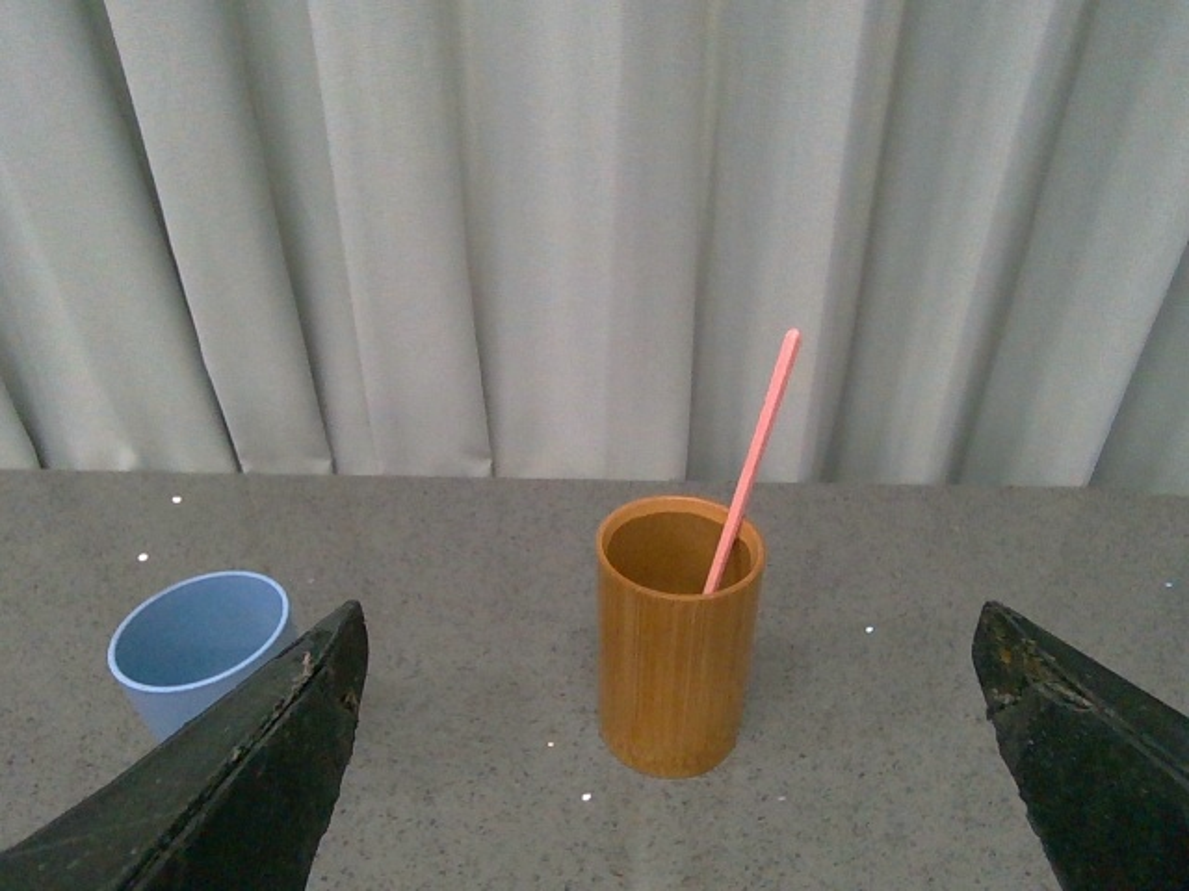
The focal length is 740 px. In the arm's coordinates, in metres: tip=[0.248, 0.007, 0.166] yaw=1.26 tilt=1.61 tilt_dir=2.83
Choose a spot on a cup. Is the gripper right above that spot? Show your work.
Cup: at (675, 645)
Where the gripper would land: below the image
Error right in the image ~ 0.023 m
Error up in the image ~ 0.185 m
Image right, in the arm's axes = (cos(yaw), sin(yaw)) = (cos(1.26), sin(1.26)) = (0.306, 0.952)
Image up, in the arm's axes = (-sin(yaw), cos(yaw)) = (-0.952, 0.306)
Move = error right * image right + error up * image up = 0.023 * (0.306, 0.952) + 0.185 * (-0.952, 0.306) = (-0.169, 0.079) m
Goal = tip + move = (0.248, 0.007) + (-0.169, 0.079) = (0.079, 0.086) m
Distance to move = sqrt((-0.169)**2 + 0.079**2) = 0.187 m
Lined up (within 0.02 m)? 0.187 >= 0.02, so no
